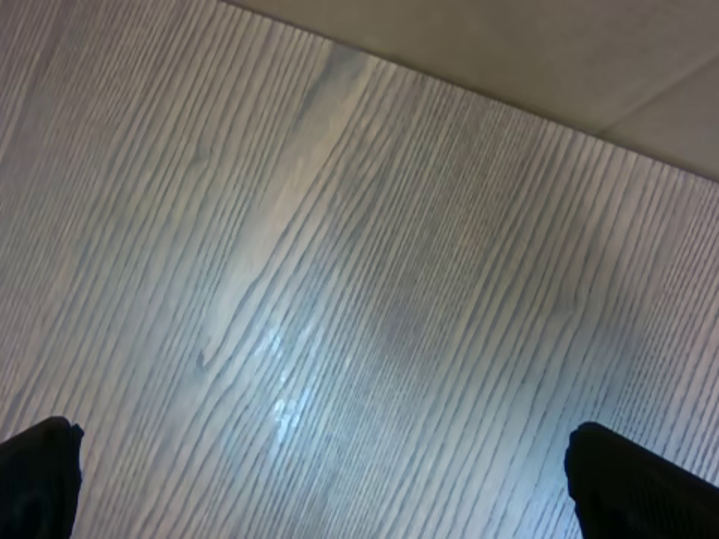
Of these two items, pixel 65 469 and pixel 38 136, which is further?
pixel 38 136

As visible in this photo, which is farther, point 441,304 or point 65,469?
point 441,304

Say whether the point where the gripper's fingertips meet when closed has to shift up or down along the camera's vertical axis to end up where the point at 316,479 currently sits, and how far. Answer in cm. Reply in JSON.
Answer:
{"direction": "down", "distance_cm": 11.5}

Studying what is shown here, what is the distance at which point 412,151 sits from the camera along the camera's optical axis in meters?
0.352

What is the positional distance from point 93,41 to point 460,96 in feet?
0.927

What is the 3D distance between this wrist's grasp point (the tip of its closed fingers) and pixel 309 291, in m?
0.257

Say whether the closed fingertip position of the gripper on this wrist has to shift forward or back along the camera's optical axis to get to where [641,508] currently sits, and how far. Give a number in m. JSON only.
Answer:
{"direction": "back", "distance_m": 0.019}

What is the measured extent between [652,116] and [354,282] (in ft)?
0.779

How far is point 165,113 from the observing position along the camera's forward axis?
35.8 cm

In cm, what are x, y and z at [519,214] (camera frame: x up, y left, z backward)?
(3.9, -11.2, -34.8)

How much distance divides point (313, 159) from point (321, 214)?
41 millimetres

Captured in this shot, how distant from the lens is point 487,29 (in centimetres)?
34.5

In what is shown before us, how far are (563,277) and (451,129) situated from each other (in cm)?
13.1

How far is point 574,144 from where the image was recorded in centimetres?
34.9

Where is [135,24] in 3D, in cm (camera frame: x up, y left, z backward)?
(18.8, 17.2, -36.1)

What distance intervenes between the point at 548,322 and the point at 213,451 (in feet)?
0.837

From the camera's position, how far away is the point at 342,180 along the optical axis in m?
0.352

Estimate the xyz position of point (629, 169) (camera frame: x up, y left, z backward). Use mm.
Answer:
(70, -189, -348)

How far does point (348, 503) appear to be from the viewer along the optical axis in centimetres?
34.2

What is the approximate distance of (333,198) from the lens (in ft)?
1.154

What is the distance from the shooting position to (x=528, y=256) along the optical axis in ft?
1.137

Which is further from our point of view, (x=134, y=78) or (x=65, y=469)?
(x=134, y=78)

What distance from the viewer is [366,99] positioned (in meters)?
0.355

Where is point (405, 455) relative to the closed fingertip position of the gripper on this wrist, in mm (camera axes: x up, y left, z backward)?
(-96, -37, -248)

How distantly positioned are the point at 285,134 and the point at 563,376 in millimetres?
262
